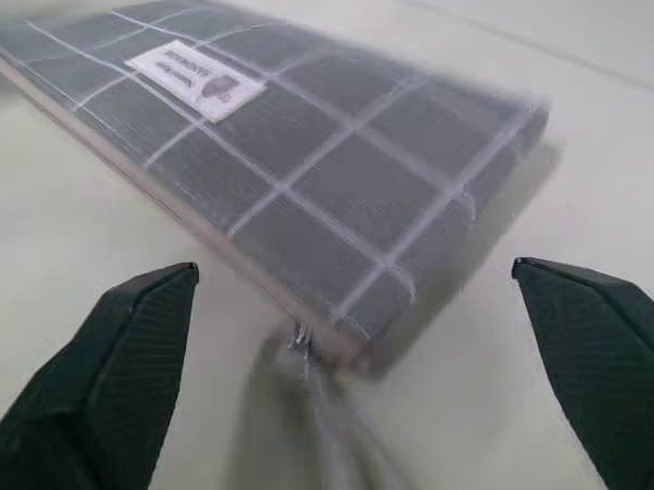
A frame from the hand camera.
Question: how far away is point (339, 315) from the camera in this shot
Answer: 0.096 m

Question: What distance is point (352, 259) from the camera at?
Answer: 0.104 m

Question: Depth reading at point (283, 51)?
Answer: 0.177 m

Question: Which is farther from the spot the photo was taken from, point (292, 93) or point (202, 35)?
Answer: point (202, 35)

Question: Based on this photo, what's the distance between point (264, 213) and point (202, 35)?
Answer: 0.113 m

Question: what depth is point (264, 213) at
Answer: 0.118 m

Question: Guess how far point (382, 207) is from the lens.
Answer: 0.117 m

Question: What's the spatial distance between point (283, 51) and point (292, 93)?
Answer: 0.036 m

